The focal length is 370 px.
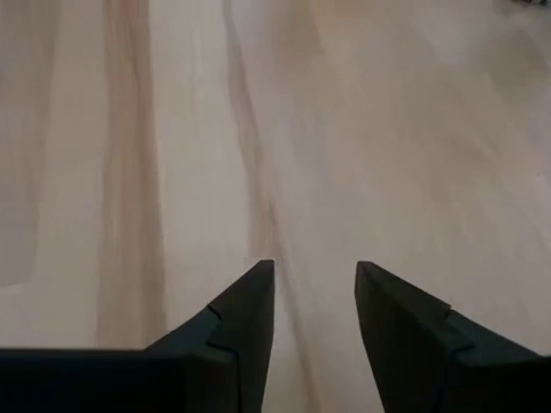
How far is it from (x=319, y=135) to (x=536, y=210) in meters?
0.104

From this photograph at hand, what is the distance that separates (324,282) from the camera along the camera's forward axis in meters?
0.140

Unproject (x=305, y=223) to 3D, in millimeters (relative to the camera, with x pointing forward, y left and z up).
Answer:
(151, -12, -7)

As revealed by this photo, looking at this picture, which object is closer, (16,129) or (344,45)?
(16,129)

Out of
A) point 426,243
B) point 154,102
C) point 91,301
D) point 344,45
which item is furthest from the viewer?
point 344,45

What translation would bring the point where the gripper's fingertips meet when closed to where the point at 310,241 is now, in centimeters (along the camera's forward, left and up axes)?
(3.8, -0.2, 0.5)

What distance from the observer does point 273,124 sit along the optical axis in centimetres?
17.3

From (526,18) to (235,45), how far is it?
18.9cm

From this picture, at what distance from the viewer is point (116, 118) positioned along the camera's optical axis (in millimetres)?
166

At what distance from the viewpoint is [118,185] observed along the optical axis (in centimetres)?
15.1

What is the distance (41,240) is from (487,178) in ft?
0.621

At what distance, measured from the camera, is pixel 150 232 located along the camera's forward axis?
0.468ft

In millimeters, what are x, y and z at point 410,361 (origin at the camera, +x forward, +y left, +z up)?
(70, -26, -30)

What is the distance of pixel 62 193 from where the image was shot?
14.6cm

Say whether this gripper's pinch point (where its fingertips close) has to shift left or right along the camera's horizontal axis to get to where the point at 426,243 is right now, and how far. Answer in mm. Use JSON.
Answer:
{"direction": "right", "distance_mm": 50}

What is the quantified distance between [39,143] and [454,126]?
0.624 feet

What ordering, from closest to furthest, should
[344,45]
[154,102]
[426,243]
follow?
[426,243] < [154,102] < [344,45]

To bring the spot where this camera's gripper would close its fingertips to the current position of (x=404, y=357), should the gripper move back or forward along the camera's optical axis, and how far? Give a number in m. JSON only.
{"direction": "back", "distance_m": 0.036}

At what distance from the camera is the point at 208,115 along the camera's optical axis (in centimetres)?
17.1

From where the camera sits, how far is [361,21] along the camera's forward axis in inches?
8.45

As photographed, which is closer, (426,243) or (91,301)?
(91,301)

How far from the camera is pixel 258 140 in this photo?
6.60 inches

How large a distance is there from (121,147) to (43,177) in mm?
32

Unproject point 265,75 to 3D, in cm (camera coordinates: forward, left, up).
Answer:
(18.7, 0.5, 6.6)

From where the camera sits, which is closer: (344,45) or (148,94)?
(148,94)

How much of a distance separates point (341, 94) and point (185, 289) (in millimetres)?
120

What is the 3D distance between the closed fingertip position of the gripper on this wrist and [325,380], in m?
0.042
